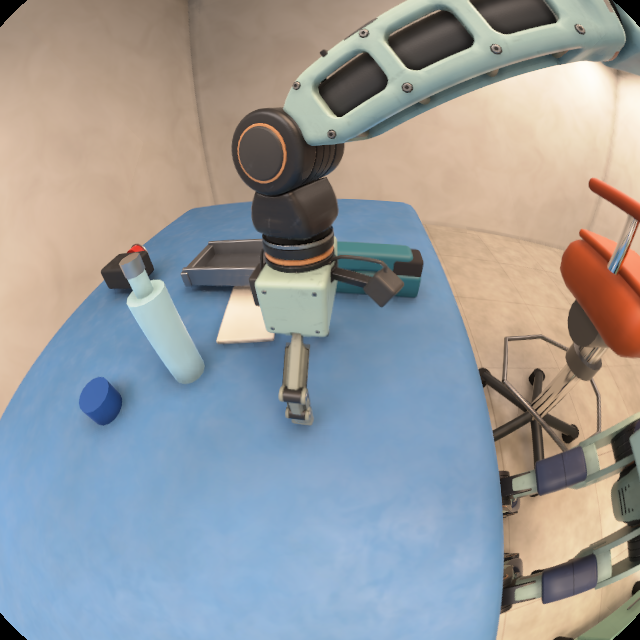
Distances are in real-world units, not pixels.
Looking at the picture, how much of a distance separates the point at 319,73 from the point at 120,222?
2078 mm

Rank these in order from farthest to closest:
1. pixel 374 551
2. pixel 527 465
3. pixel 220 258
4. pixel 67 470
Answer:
1. pixel 527 465
2. pixel 220 258
3. pixel 67 470
4. pixel 374 551

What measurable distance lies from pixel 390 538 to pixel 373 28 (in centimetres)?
39.7

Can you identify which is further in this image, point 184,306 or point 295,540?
point 184,306

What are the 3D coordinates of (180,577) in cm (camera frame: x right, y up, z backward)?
(-15.3, -28.3, -15.6)

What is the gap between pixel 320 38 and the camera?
136.8 cm

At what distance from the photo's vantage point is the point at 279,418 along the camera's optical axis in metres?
0.317

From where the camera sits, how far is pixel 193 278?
503mm

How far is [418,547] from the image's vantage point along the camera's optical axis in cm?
18.6

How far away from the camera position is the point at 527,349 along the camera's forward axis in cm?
123.0

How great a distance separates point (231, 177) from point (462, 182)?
246.1 cm

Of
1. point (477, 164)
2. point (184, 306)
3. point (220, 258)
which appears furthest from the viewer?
point (477, 164)

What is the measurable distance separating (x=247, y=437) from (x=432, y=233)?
8.565 feet

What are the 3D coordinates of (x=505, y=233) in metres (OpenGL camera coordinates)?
(2.145, 1.000, -2.380)

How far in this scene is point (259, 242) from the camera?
1.840 feet

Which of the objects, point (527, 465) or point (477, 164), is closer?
point (527, 465)

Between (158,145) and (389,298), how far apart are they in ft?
8.224

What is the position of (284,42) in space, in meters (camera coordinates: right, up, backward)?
(-0.328, 2.561, -1.414)

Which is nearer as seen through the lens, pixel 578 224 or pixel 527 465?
pixel 527 465

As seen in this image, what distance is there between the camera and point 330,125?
0.392 feet

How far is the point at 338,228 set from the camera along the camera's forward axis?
0.734m

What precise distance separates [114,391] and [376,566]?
430 mm

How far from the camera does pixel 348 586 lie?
6.38 inches
